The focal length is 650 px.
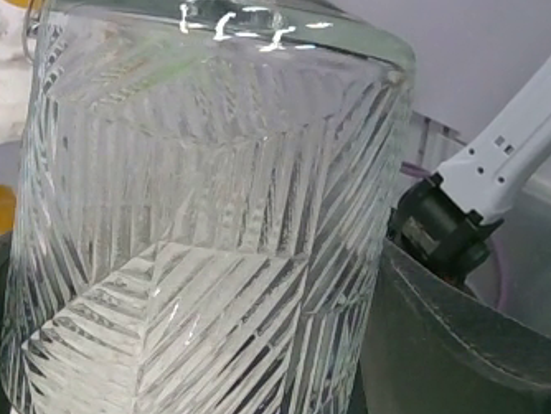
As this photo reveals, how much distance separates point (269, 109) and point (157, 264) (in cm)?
2.8

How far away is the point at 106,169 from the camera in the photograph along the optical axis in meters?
0.09

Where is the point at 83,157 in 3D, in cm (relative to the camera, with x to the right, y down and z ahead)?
(-2.8, -0.7, 9.3)

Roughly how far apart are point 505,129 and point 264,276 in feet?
1.65

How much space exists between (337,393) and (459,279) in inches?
20.95

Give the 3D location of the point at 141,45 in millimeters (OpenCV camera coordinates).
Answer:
(-19, -22, 87)

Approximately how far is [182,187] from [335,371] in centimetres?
4.5

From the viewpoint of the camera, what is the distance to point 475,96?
0.89 m

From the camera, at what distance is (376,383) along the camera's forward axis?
0.13 meters

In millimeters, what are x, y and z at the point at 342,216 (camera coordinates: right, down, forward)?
(10, 1, 102)

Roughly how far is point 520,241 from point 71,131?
809 mm

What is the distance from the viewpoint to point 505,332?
92 millimetres

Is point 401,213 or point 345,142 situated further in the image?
point 401,213

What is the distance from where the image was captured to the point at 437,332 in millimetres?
91

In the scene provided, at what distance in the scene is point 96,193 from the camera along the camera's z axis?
9.4 centimetres

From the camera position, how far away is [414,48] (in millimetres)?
860

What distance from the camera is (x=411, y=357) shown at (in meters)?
0.10

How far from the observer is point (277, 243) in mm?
97

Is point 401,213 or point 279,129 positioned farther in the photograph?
point 401,213

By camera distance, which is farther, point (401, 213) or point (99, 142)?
point (401, 213)

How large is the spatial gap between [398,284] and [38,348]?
2.38 inches
